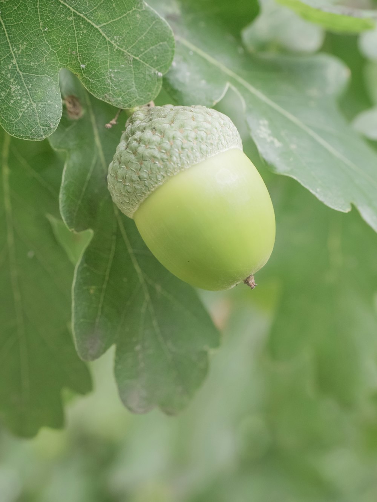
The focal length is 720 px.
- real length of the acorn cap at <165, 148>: 1.7 centimeters
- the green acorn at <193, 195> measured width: 1.7 centimeters
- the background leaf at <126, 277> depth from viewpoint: 11.2 centimeters
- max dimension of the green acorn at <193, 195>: 2.6 centimeters
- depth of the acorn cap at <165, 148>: 9.2 centimeters
